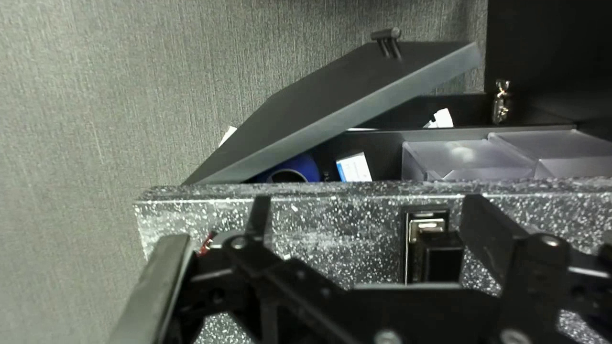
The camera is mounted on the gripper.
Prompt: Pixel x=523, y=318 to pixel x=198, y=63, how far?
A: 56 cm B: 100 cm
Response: B

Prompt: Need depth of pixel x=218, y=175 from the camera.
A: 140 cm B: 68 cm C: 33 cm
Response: C

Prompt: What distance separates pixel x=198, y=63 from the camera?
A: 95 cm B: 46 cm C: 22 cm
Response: A

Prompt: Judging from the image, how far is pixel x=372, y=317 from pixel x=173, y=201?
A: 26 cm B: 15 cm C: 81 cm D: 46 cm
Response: A

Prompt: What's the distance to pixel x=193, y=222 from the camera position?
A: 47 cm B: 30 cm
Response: B

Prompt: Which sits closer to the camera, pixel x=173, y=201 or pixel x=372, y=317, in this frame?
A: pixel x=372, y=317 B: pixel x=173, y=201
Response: A

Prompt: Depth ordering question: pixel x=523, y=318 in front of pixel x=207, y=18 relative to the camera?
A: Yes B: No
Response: A

